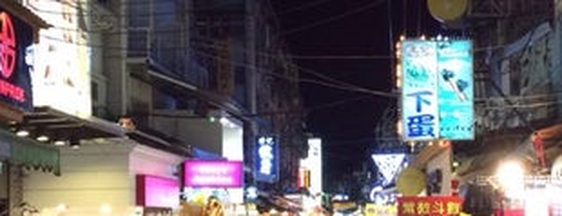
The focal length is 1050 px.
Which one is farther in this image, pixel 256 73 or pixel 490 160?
pixel 256 73

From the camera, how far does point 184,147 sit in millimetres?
28545

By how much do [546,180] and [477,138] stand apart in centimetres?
1286

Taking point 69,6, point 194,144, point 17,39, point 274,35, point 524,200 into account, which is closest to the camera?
point 17,39

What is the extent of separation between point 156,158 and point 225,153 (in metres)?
13.1

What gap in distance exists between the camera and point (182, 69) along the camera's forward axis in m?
36.7

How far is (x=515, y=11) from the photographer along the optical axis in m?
32.0

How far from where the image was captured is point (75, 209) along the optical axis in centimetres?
2142

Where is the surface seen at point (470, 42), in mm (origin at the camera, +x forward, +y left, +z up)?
(23879, -4317, 1493)

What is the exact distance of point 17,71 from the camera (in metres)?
14.6

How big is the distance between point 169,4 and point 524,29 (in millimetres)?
12078

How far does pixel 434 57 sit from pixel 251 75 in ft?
108

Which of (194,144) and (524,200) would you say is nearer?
(524,200)

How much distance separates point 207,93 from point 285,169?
3582 centimetres

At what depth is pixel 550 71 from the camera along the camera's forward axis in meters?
29.5

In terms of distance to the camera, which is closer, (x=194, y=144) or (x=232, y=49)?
(x=194, y=144)

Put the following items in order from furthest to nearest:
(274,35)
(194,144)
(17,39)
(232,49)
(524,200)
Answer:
1. (274,35)
2. (232,49)
3. (194,144)
4. (524,200)
5. (17,39)

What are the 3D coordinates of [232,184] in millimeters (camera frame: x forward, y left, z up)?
(27528, 1239, -1980)

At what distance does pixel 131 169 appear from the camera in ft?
72.6

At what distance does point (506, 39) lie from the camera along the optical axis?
37452 mm

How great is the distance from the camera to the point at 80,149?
22.2m

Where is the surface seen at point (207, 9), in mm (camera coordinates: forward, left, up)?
(53008, 3601, 4832)

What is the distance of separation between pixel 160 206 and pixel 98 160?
6.36 feet
